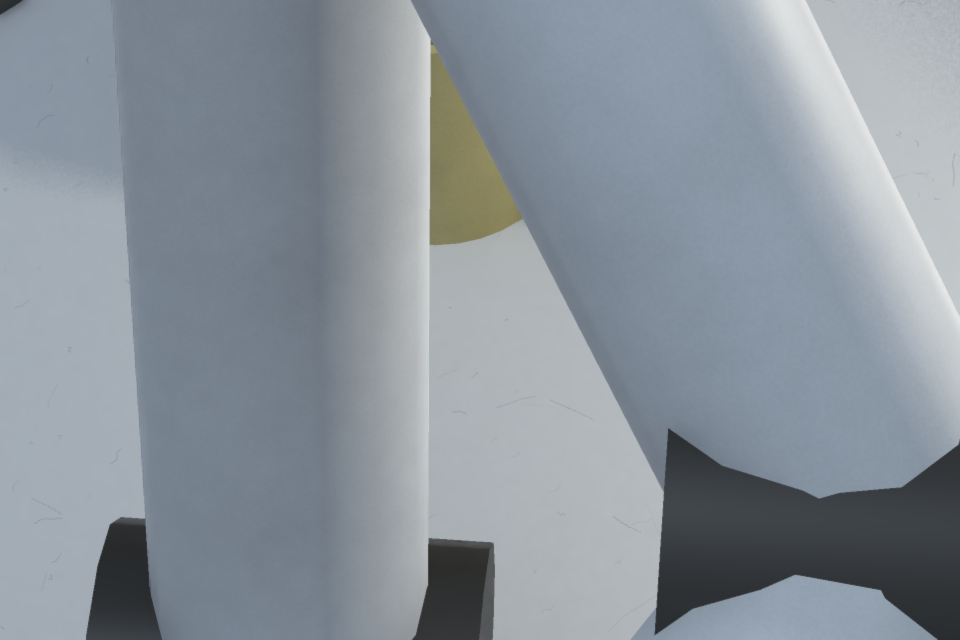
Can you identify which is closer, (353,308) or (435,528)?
(353,308)

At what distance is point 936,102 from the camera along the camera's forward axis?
123.8cm

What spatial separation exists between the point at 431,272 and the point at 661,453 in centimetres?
43.0

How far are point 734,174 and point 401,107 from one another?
0.12 meters

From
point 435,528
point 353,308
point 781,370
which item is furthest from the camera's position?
point 435,528

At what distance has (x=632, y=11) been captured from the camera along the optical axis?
2.420 ft

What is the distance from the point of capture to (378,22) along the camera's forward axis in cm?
82.3

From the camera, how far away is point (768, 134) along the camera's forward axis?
29.46 inches

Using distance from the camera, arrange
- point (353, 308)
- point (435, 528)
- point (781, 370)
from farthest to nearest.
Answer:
1. point (435, 528)
2. point (353, 308)
3. point (781, 370)

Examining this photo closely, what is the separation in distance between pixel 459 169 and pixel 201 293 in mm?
317

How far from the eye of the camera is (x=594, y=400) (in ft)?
3.85

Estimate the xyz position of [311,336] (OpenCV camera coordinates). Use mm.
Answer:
(-36, 4, 873)

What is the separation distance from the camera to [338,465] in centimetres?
90.4

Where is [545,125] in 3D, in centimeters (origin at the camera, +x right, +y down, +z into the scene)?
(1.2, -3.6, 74.9)

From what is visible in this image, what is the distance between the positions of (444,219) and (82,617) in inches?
6.43

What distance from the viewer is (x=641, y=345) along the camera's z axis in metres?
0.76

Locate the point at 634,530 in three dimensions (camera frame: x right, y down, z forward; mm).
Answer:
(44, 59, 1149)

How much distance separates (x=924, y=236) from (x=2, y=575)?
0.952 ft

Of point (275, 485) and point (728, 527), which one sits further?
point (275, 485)

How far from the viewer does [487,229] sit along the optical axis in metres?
1.21

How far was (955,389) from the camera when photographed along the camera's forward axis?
77.2 cm
